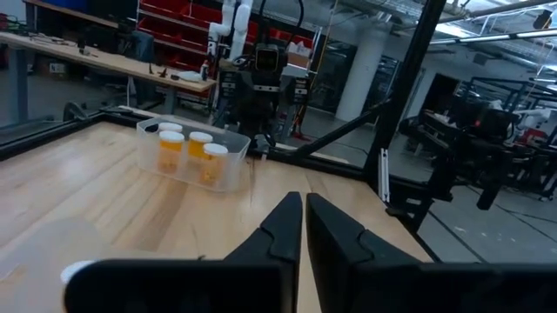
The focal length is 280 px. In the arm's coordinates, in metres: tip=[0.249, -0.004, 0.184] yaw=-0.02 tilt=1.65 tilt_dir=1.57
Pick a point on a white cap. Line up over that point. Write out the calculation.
White cap: pixel (213, 149)
Where the gripper would land: below the picture
Offset right in the picture ≈ -0.114 m
Offset up in the picture ≈ 0.416 m
Picture right, in the arm's axes = (cos(yaw), sin(yaw)) = (cos(-0.02), sin(-0.02)) = (1.000, -0.020)
Picture up, in the arm's axes = (-sin(yaw), cos(yaw)) = (0.020, 1.000)
Move = offset right × picture right + offset up × picture up = -0.114 × (1.000, -0.020) + 0.416 × (0.020, 1.000) = (-0.106, 0.418) m
New position = tip + move = (0.249, -0.004) + (-0.106, 0.418) = (0.143, 0.414) m
Distance to move = √((-0.106)² + 0.418²) = 0.431 m
Lined up already (within 0.02 m)? 0.431 ≥ 0.02, so no
